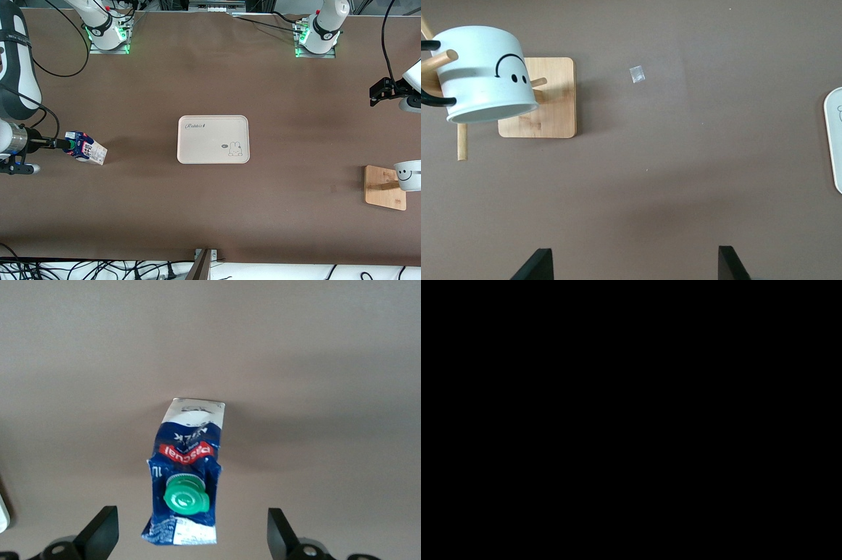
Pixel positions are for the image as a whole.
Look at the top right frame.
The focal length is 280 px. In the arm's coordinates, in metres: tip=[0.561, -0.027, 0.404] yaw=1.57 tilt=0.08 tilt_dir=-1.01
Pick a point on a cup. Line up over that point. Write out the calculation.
Cup: at (485, 76)
Where the gripper would land: (663, 152)
Gap right in the image ≈ -0.171 m
Gap up in the image ≈ 0.122 m
Image right, in the arm's axes = (cos(yaw), sin(yaw)) = (cos(1.57), sin(1.57)) = (0.001, 1.000)
Image up, in the arm's axes = (-sin(yaw), cos(yaw)) = (-1.000, 0.001)
Move = gap right × image right + gap up × image up = -0.171 × (0.001, 1.000) + 0.122 × (-1.000, 0.001) = (-0.122, -0.171) m
Target = tip + move = (0.561, -0.027) + (-0.122, -0.171) = (0.439, -0.198) m
Distance to move = √((-0.122)² + (-0.171)²) = 0.210 m
Lined up before the move (within 0.02 m)? 0.210 ≥ 0.02, so no
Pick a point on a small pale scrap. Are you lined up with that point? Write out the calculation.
Small pale scrap: at (637, 75)
Where the gripper would land: (663, 152)
Gap right in the image ≈ -0.049 m
Gap up in the image ≈ 0.155 m
Image right, in the arm's axes = (cos(yaw), sin(yaw)) = (cos(1.57), sin(1.57)) = (0.001, 1.000)
Image up, in the arm's axes = (-sin(yaw), cos(yaw)) = (-1.000, 0.001)
Move = gap right × image right + gap up × image up = -0.049 × (0.001, 1.000) + 0.155 × (-1.000, 0.001) = (-0.155, -0.049) m
Target = tip + move = (0.561, -0.027) + (-0.155, -0.049) = (0.406, -0.076) m
Distance to move = √((-0.155)² + (-0.049)²) = 0.163 m
Lined up (within 0.02 m)? 0.163 ≥ 0.02, so no
